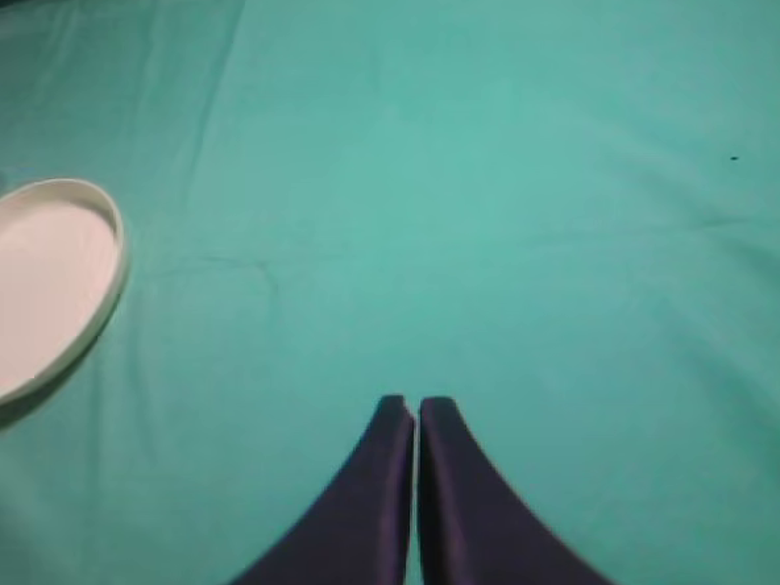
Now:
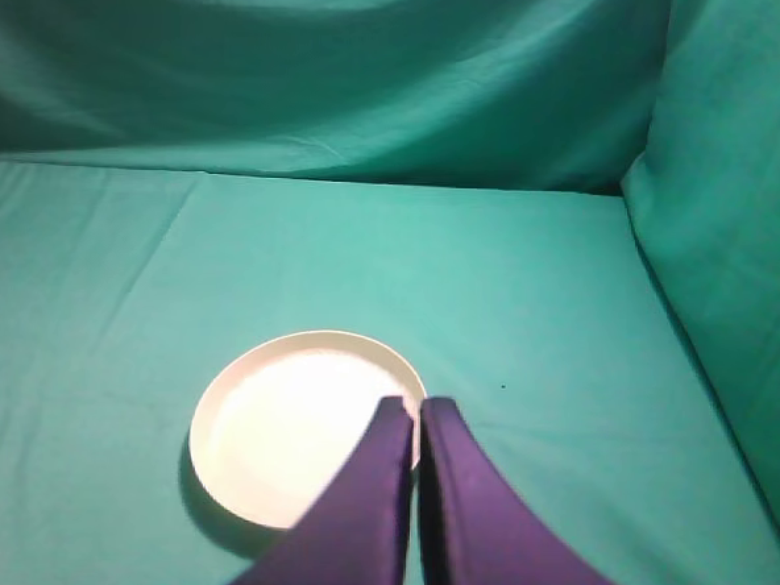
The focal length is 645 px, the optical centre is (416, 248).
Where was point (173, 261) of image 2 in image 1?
[248, 77]
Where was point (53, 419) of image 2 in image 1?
[155, 298]
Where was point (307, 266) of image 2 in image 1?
[412, 46]
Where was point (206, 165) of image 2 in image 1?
out of view
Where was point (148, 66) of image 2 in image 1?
out of view
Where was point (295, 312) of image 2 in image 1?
[409, 112]
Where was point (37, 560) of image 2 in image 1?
[168, 472]
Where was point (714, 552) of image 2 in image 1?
out of view
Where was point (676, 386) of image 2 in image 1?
out of view
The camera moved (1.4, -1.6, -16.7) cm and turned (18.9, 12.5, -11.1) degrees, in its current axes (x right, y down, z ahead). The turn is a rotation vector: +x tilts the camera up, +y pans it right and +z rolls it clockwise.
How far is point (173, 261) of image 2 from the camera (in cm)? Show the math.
Match in image 1: (248, 77)
Lens distortion: small
Corrected for the turn = (248, 77) rotated by (-18.9, -12.5, 11.1) degrees = (114, 244)
Parallax in x = 114 − 173 = -59 px
Pixels from centre = 114 − 416 = -302 px
Depth = (focal length × move right − pixels from centre × move ahead) / parallax = (645 × 1.4 − (-302) × (-16.7)) / (-59) = (903 − 5043.4) / (-59) = -4140.4 / (-59) = 70.2 cm
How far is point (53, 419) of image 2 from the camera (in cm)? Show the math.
Match in image 1: (155, 298)
Lens distortion: small
Corrected for the turn = (155, 298) rotated by (-18.9, -12.5, 11.1) degrees = (-87, 467)
Parallax in x = -87 − 53 = -140 px
Pixels from centre = -87 − 416 = -503 px
Depth = (focal length × move right − pixels from centre × move ahead) / parallax = (645 × 1.4 − (-503) × (-16.7)) / (-140) = (903 − 8400.1) / (-140) = -7497.1 / (-140) = 53.6 cm
